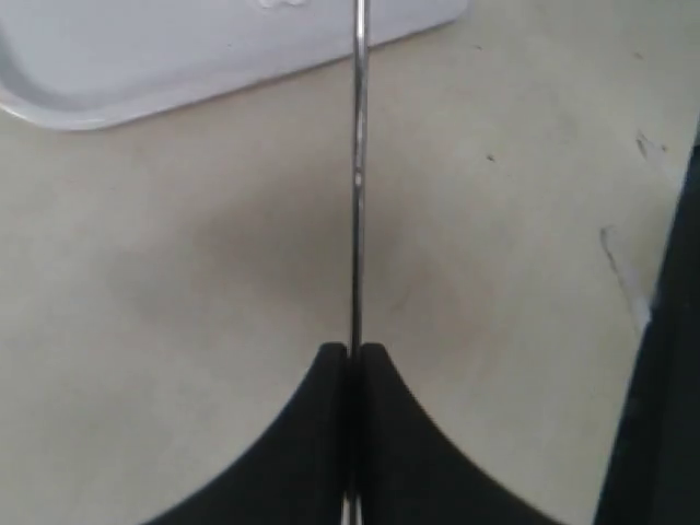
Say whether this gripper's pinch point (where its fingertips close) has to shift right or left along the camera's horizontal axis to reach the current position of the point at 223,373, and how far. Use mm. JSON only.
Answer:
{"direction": "left", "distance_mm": 45}

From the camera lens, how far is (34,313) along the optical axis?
16.5 cm

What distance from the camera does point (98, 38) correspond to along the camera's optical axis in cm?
20.0

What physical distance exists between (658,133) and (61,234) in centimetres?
40.8

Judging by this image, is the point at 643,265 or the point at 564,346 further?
the point at 643,265

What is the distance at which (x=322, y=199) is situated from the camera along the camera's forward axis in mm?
232

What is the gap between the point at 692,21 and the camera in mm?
507

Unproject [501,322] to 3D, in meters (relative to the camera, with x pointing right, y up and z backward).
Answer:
(0.076, -0.042, -0.268)

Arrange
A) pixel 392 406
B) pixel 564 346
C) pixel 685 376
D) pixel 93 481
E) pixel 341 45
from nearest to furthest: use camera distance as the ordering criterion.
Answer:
pixel 392 406, pixel 93 481, pixel 341 45, pixel 564 346, pixel 685 376

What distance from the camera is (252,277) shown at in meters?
0.205

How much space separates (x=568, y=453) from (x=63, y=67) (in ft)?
0.908

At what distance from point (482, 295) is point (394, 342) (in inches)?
2.41

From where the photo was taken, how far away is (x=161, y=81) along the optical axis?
20.7cm

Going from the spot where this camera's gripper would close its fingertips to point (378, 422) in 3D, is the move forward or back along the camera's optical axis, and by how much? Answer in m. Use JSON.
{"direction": "back", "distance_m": 0.036}

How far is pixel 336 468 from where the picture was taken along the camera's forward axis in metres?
0.078

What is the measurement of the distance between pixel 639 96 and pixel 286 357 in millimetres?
352

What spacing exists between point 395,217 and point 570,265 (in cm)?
12.3

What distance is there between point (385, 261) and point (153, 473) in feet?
0.400

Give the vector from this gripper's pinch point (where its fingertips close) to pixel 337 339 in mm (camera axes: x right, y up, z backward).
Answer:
(-6, -9, -97)

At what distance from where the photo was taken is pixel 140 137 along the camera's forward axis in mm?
197

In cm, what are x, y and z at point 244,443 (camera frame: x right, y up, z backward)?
(-3.6, -7.1, -18.6)

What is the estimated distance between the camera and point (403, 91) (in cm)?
27.7

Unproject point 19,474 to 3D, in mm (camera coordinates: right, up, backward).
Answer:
(-92, -66, -152)

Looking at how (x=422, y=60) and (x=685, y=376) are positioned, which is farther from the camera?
(x=685, y=376)

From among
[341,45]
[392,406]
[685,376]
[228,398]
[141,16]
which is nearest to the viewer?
[392,406]

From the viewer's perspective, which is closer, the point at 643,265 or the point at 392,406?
the point at 392,406

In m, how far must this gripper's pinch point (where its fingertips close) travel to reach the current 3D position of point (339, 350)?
0.013
